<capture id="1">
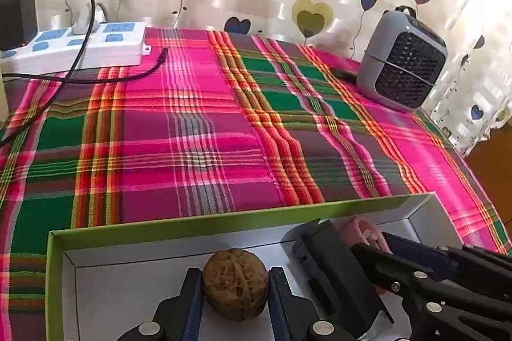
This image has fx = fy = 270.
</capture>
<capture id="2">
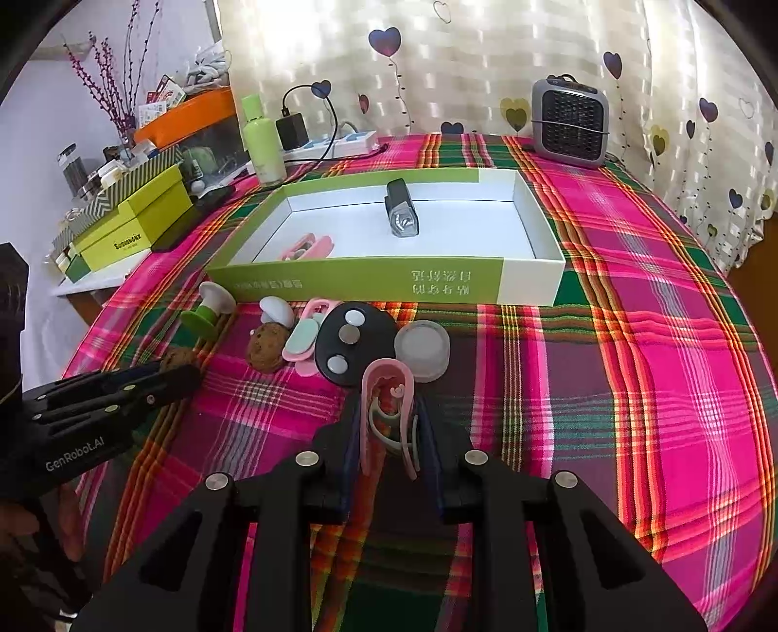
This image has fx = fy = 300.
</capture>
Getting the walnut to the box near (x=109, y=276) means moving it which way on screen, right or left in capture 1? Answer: left
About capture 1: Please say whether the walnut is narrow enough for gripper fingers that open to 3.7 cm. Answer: yep
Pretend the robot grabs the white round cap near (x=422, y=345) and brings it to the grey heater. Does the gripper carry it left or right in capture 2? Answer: right
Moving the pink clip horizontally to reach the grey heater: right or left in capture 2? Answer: right
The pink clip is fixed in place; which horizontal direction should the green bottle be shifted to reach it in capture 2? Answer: right
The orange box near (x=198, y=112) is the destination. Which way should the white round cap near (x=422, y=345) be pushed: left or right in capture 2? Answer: left
